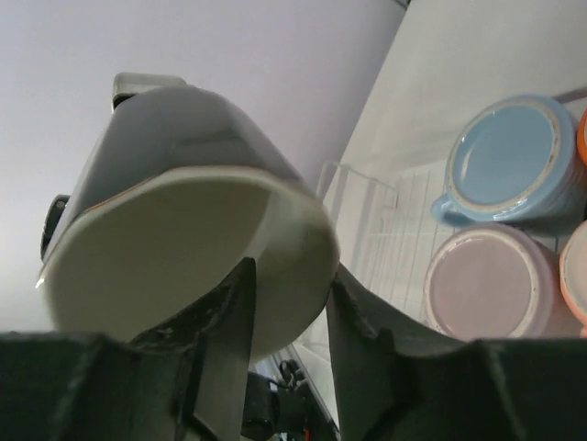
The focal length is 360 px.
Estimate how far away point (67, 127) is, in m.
0.61
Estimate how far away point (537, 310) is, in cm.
22.3
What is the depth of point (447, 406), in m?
0.04
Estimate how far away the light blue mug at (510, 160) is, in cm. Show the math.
Physical span ≈ 10.0 cm
Edges: (507, 223), (515, 97)
Span in the image = √((515 - 507)² + (223 - 97)²) = 126 px
Distance = focal length × physical span / span in the image = 360 × 10.0 / 126 = 28.6 cm
